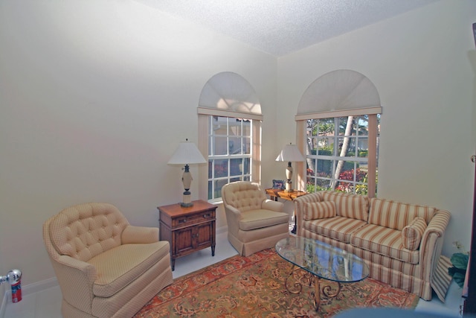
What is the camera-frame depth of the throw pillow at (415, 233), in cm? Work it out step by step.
Opposite edges: (418, 217), (406, 249)
Actual size across the line of sight: about 36.4 cm
Size in the image = sqrt((418 - 406)^2 + (249 - 217)^2) = 34 px
Focal length: about 240 px
Distance = focal length * actual size / size in the image = 240 * 36.4 / 34 = 256.9 cm
